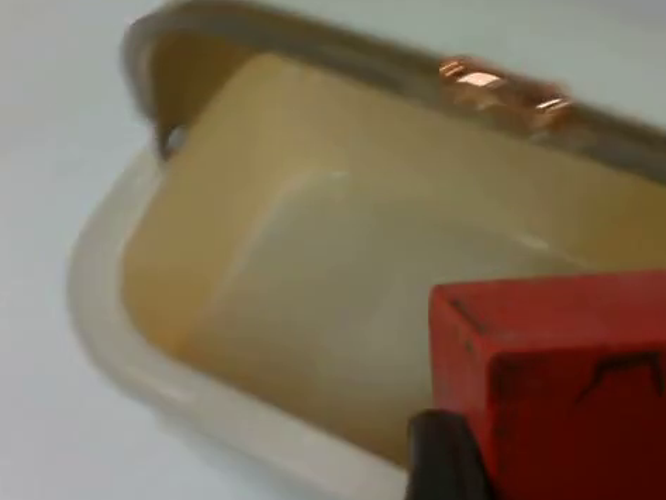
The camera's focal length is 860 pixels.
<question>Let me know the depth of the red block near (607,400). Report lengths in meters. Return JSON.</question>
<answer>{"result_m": 0.093}</answer>
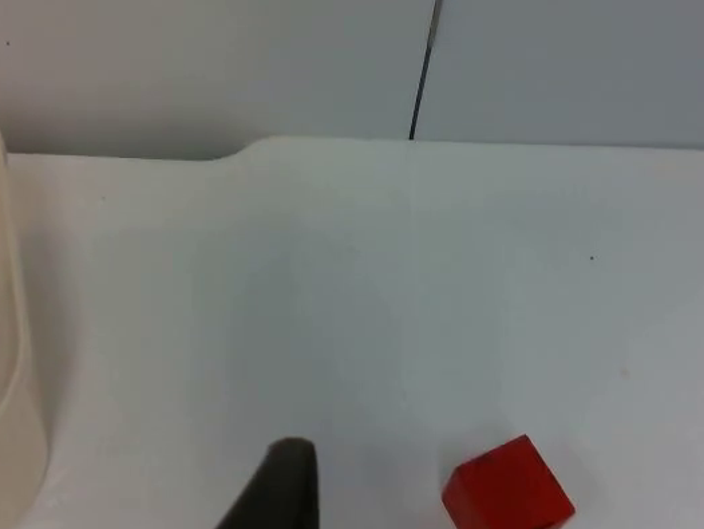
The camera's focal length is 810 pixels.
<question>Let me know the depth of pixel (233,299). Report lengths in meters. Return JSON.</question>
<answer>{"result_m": 0.571}</answer>
